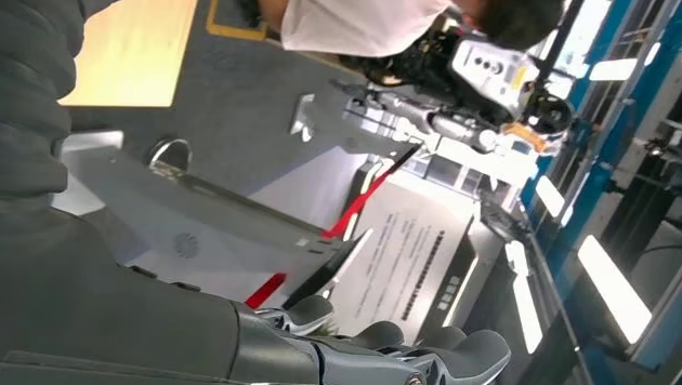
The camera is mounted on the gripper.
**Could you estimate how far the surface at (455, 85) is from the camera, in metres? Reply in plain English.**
That's 2.22 m.

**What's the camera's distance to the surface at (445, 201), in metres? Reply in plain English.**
Roughly 7.98 m.

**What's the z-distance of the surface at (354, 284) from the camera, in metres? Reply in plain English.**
About 8.61 m from the camera.

